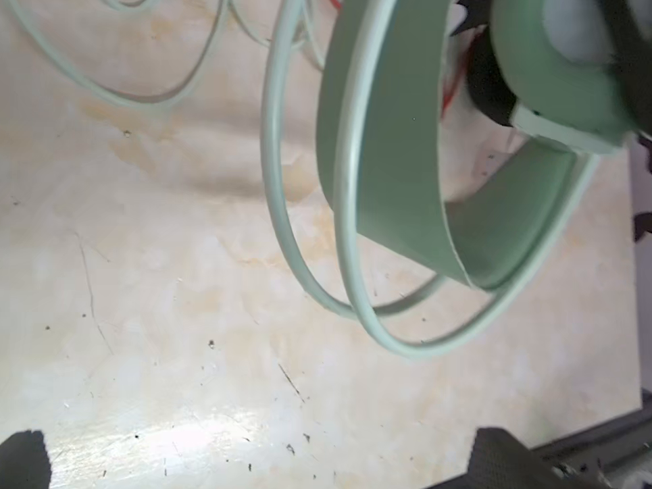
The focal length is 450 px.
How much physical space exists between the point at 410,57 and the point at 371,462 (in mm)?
300

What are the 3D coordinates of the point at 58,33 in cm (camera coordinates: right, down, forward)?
(-14.0, -10.3, 20.9)

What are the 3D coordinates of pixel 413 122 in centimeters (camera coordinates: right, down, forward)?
(2.3, -3.2, 13.0)

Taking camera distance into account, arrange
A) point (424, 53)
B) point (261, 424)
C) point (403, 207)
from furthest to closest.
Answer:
1. point (261, 424)
2. point (403, 207)
3. point (424, 53)

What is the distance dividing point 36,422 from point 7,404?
0.054 feet

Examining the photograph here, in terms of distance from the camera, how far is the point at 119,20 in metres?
0.229

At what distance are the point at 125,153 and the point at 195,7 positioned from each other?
3.85 inches

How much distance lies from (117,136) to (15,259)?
0.258ft

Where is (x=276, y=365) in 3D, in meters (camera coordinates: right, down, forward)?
(-0.035, 0.072, 0.300)

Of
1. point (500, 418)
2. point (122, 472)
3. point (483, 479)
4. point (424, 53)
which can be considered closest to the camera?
point (483, 479)

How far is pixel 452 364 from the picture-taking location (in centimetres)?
41.5

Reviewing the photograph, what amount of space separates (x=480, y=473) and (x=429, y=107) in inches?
3.17

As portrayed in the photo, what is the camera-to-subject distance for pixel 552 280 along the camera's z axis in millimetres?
524

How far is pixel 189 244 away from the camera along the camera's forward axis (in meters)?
0.259

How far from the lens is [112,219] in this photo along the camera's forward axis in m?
0.230

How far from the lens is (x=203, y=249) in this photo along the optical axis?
265mm

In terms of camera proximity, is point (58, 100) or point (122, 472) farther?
point (122, 472)

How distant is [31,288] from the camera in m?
0.206

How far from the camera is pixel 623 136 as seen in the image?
0.712 feet

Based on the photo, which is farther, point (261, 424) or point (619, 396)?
point (619, 396)

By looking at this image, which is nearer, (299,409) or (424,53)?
(424,53)

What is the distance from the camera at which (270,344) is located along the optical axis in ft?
0.974

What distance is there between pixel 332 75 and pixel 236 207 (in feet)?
0.523
